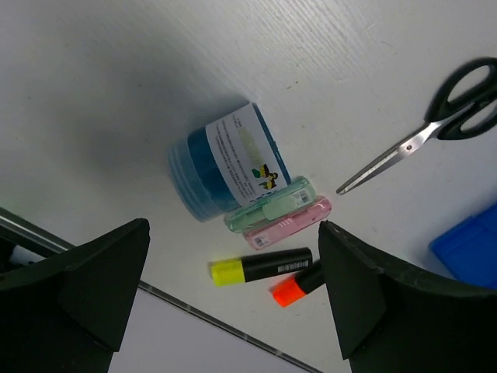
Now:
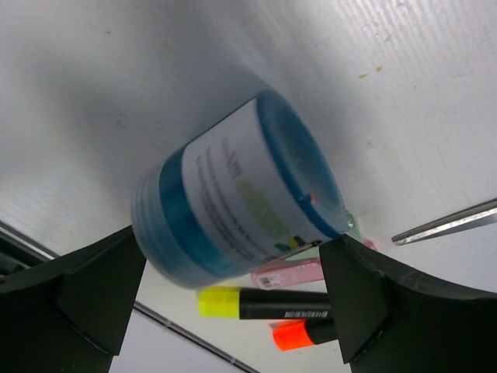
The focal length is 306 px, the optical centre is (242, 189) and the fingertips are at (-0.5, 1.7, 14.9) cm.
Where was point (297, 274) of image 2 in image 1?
[280, 230]
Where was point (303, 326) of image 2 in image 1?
[294, 280]
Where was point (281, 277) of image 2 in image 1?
[269, 235]
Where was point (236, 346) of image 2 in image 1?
[246, 321]
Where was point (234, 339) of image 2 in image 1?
[244, 313]
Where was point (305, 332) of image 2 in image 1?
[296, 285]
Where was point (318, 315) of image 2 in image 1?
[302, 265]
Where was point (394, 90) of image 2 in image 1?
[308, 92]
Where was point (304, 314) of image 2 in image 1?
[291, 266]
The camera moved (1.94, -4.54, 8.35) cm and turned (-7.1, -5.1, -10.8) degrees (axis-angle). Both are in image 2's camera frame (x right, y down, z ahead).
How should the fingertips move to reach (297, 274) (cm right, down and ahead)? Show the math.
Match in image 1: (280, 230)
Lens distortion: small
Without the rotation = (280, 230) rotated by (7.1, 5.1, 10.8) degrees = (302, 201)
Shift in y = 201 - 274 = -73 px
Pixels from centre = 201 - 189 = 12 px
Depth = (focal length * move down - pixels from centre * move ahead) / shift = (306 * (-4.54) - 12 * 8.35) / (-73) = (-1389.24 - 100.2) / (-73) = -1489.44 / (-73) = 20.4 cm
Right of the camera = (x - centre x) * depth / focal length = (297 - 242) * 20.4 / 306 = 3.7 cm
Down from the camera = (y - centre y) * depth / focal length = (274 - 189) * 20.4 / 306 = 5.7 cm
From the fingertips = (right, down, depth) - fingertips = (3.7, 5.7, 20.4) - (-0.5, 1.7, 14.9) = (4.2, 4.0, 5.5) cm
Between the fingers? no
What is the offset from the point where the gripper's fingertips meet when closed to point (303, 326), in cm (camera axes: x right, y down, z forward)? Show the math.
Match in image 1: (294, 280)
Lens distortion: small
Without the rotation = (294, 280) rotated by (7.1, 5.1, 10.8) degrees = (306, 252)
Shift in y = 252 - 326 = -74 px
Pixels from centre = 252 - 189 = 63 px
Depth = (focal length * move down - pixels from centre * move ahead) / shift = (306 * (-4.54) - 63 * 8.35) / (-74) = (-1389.24 - 526.05) / (-74) = -1915.29 / (-74) = 25.9 cm
Right of the camera = (x - centre x) * depth / focal length = (303 - 242) * 25.9 / 306 = 5.2 cm
Down from the camera = (y - centre y) * depth / focal length = (326 - 189) * 25.9 / 306 = 11.6 cm
From the fingertips = (right, down, depth) - fingertips = (5.2, 11.6, 25.9) - (-0.5, 1.7, 14.9) = (5.7, 9.9, 11.0) cm
Between the fingers? no
